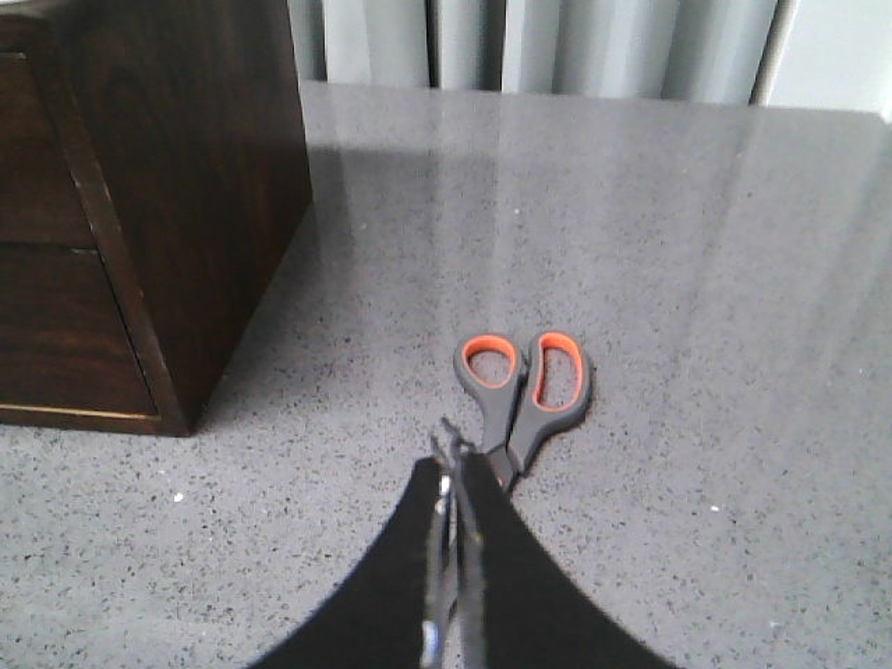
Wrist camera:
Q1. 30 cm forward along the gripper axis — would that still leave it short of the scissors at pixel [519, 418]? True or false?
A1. false

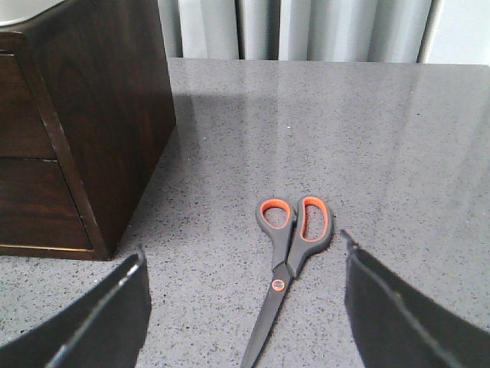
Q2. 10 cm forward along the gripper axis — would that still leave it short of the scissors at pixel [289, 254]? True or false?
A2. true

